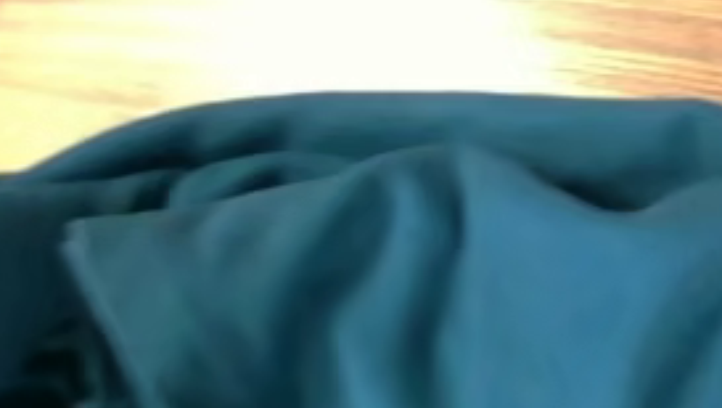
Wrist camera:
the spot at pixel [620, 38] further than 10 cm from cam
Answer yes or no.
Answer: Yes.
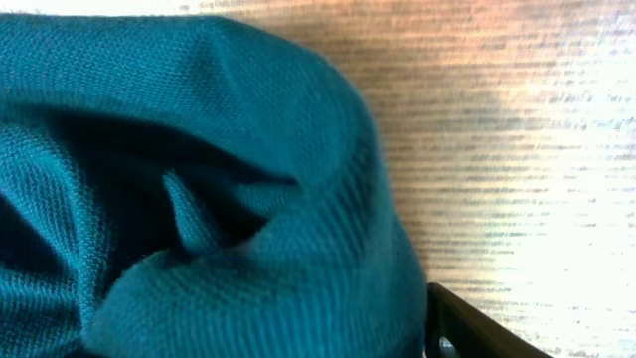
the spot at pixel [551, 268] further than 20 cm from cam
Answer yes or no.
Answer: No.
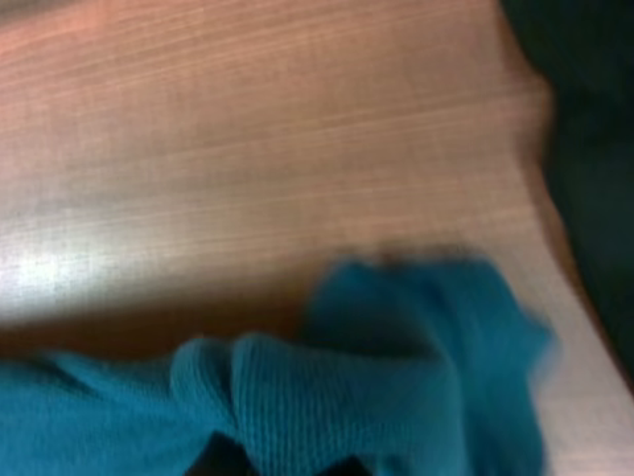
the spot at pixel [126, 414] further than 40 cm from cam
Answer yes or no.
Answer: No.
